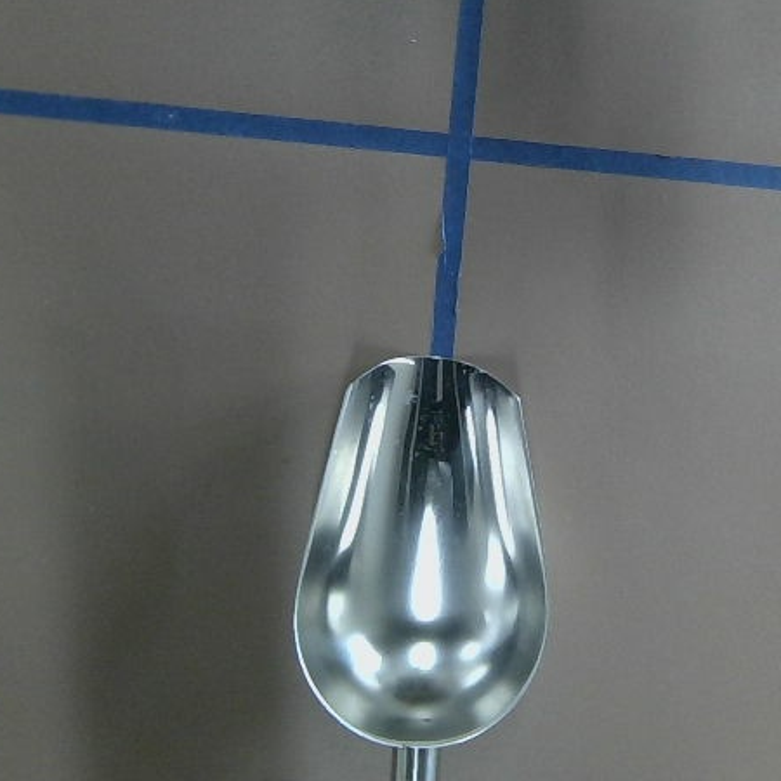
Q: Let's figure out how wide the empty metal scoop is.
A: around 95 millimeters
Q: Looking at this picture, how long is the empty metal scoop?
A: around 154 millimeters
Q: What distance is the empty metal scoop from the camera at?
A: around 316 millimeters
